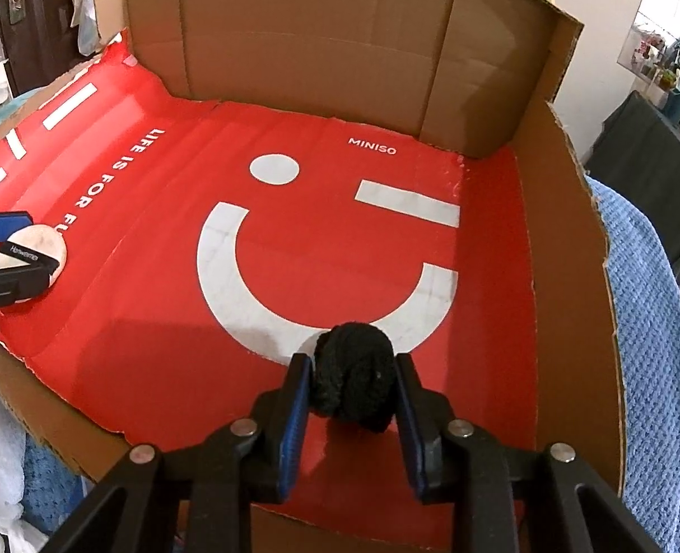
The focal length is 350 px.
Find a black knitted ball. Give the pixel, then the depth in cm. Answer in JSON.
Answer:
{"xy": [355, 384], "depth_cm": 9.8}

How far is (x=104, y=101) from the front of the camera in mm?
212

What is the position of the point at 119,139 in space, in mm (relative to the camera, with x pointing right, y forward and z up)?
(-179, 219, 110)

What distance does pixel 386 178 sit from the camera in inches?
8.33

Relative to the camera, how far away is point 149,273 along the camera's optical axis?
0.497ft

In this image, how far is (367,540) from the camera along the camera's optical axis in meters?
0.091

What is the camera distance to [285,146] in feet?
0.728

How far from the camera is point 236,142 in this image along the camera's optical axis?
221 mm

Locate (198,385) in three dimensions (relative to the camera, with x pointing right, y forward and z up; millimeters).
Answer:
(-57, 124, -43)

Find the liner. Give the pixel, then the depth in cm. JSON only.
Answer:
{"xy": [153, 337], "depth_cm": 13.3}

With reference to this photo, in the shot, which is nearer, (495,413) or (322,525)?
(322,525)

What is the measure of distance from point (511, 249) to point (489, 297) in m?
0.030

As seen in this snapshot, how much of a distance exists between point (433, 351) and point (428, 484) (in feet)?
0.288

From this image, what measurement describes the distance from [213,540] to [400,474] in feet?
0.285

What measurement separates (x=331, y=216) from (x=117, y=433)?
0.494 ft

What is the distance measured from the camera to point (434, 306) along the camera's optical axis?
15.8 cm

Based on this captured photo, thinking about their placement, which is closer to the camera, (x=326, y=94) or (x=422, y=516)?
(x=422, y=516)

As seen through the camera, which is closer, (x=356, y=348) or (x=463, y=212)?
(x=356, y=348)

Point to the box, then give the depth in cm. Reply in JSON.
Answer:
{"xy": [338, 45], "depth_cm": 19.9}

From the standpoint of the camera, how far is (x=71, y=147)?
190 mm

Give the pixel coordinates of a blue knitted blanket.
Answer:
(646, 337)

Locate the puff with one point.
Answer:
[36,247]
